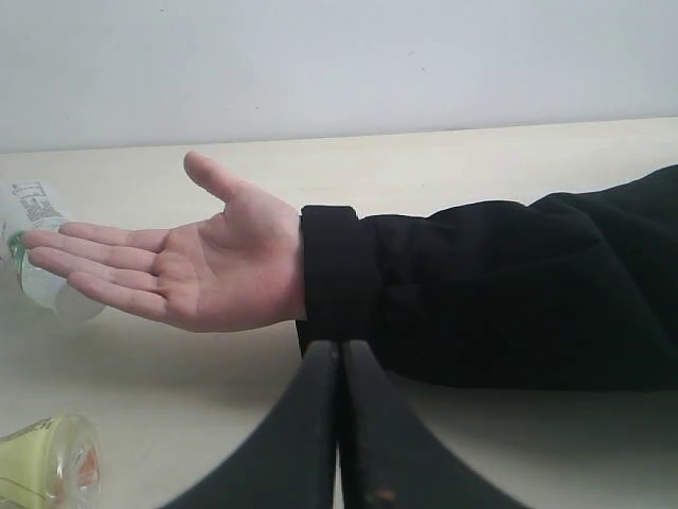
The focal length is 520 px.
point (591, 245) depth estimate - 25.5 centimeters.
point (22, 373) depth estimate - 36.9 centimeters.
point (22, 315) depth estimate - 42.0 centimeters.
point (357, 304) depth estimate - 27.9 centimeters.
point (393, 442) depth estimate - 7.7 centimeters.
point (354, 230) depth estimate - 29.5 centimeters.
